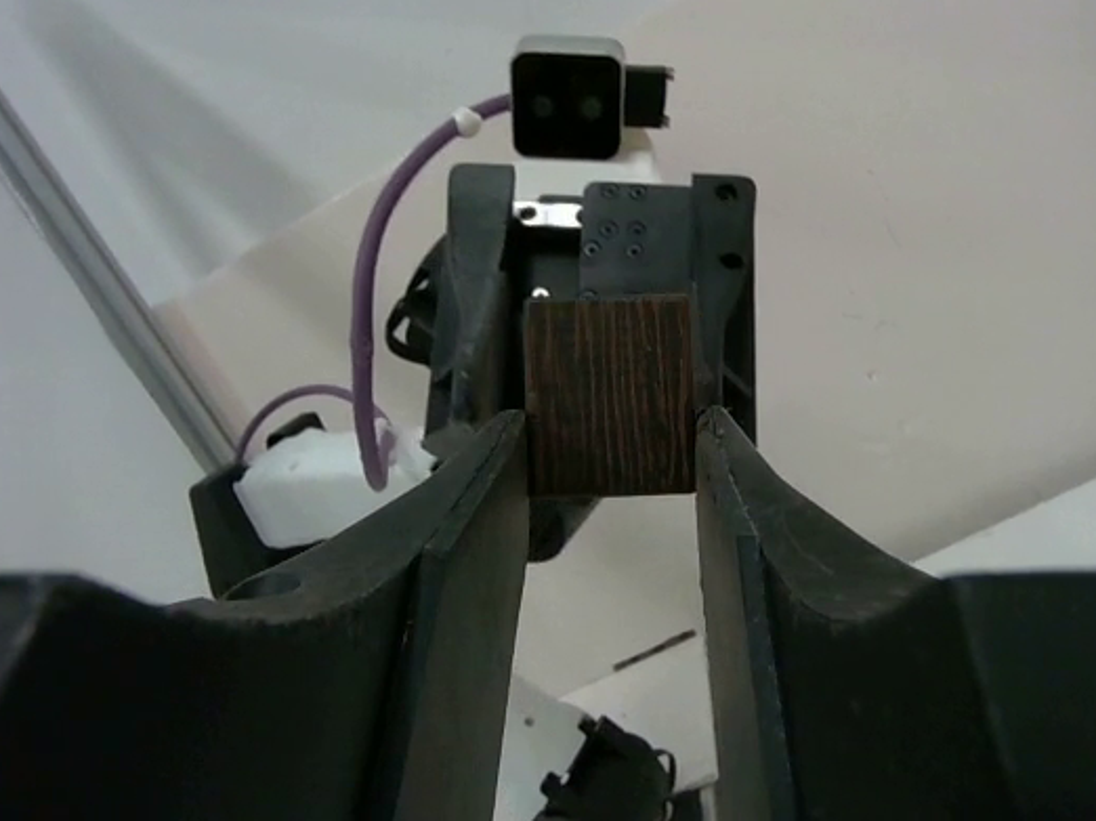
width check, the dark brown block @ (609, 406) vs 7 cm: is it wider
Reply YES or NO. NO
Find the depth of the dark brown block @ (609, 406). 15 cm
